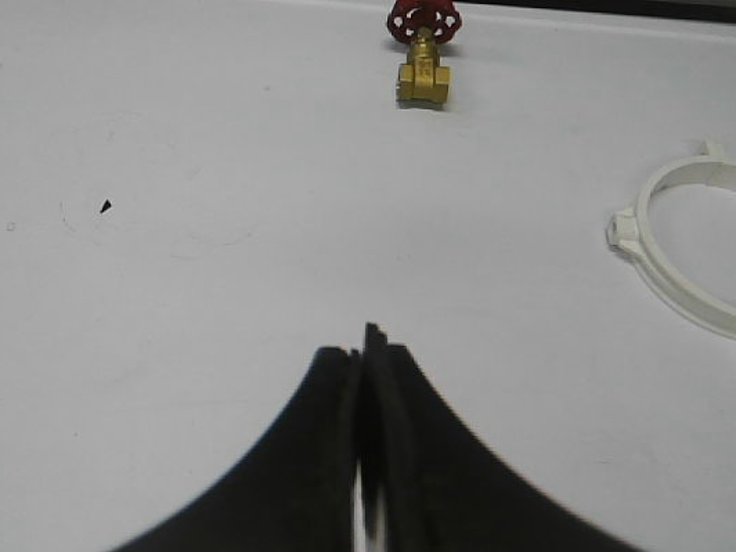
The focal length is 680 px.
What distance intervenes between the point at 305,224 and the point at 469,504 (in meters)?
0.336

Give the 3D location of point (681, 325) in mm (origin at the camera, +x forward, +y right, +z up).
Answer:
(383, 174, -27)

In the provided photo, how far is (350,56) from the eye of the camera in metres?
0.487

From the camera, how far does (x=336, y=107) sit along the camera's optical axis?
1.499 feet

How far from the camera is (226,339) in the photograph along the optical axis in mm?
355

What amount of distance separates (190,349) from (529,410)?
175 millimetres

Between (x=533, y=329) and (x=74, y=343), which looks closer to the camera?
(x=74, y=343)

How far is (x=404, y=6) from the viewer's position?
1.522ft

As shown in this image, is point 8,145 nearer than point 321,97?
Yes

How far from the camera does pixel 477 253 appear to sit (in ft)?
1.308

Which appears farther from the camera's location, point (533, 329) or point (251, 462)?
point (533, 329)

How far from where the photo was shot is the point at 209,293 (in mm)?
369

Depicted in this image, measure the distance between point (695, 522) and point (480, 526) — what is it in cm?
30.6

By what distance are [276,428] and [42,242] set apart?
1.094ft

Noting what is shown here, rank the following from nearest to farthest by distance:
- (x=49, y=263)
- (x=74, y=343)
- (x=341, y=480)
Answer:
(x=341, y=480), (x=74, y=343), (x=49, y=263)

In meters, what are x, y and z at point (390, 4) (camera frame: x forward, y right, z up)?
(0.525, 0.018, 0.214)

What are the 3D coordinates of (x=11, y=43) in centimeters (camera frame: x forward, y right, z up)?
(46.3, -24.7, 16.1)

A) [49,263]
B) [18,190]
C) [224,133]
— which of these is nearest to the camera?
[49,263]

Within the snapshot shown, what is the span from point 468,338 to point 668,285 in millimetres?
118

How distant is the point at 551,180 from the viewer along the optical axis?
43.6 cm

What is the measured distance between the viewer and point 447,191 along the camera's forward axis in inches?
16.67

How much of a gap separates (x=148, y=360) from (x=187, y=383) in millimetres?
24

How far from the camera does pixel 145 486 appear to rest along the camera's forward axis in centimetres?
31.2
